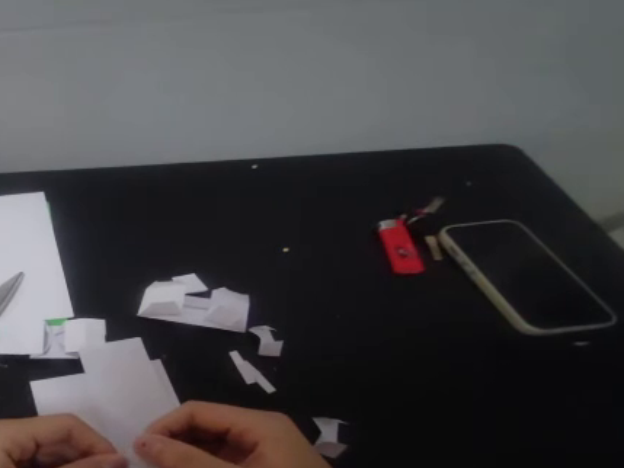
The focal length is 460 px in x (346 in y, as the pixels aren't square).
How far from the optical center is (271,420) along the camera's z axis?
0.246 metres

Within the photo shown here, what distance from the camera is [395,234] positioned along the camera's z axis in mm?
526

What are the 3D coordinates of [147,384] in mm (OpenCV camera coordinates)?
(-100, 135, 309)

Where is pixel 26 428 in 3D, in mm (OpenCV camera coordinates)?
(-130, 125, 188)

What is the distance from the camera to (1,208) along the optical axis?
423 millimetres

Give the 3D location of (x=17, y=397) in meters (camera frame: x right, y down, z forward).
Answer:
(-0.191, 0.145, 0.270)

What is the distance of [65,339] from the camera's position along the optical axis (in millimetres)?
312

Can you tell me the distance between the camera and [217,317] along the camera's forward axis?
14.81 inches

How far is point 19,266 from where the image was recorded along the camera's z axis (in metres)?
0.361

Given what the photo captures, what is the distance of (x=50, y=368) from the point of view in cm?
29.5

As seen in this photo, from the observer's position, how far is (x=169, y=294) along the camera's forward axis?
14.90 inches

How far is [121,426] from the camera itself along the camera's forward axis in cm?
27.6
